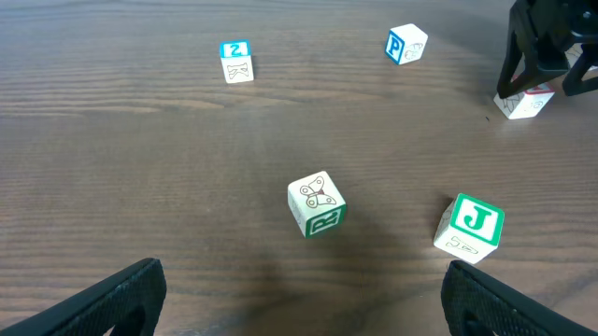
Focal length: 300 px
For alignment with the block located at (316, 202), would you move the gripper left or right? right
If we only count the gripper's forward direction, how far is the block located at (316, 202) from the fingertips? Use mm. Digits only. 99
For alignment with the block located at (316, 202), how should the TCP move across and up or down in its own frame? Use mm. right 11; down 35
